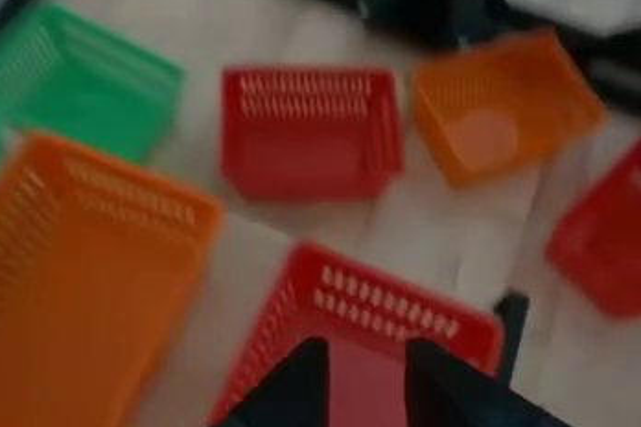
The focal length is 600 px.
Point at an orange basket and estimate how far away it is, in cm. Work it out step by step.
Position in the image: (507, 103)
Edge pixels: (420, 132), (584, 82)
Apparent span = sqrt((584 - 420)**2 + (132 - 82)**2) = 171 px
True span ~ 16.4 cm
Distance from the camera = focal length * true span / apparent span = 600 * 16.4 / 171 = 57.5 cm
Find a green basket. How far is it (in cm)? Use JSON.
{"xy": [65, 78], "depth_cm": 55.2}
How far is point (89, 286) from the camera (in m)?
0.336
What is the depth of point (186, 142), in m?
0.545
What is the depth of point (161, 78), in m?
0.524
